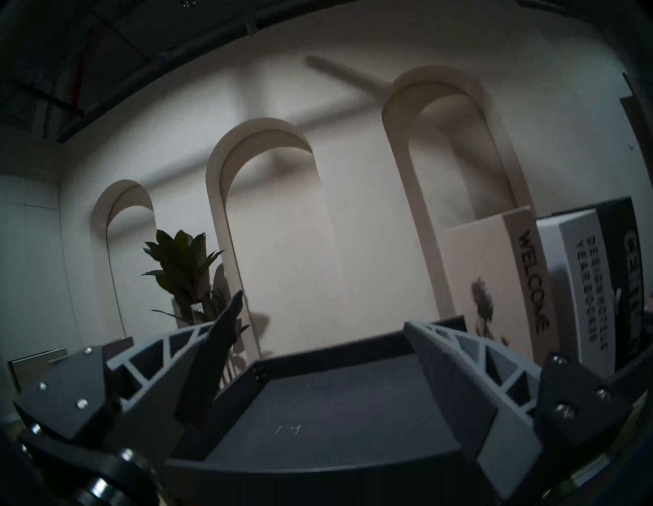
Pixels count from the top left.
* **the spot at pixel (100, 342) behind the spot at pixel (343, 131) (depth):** 0.26m
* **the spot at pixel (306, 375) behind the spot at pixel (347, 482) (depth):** 0.36m
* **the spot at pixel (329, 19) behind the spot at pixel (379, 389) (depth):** 1.20m
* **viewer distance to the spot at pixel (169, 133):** 1.78m
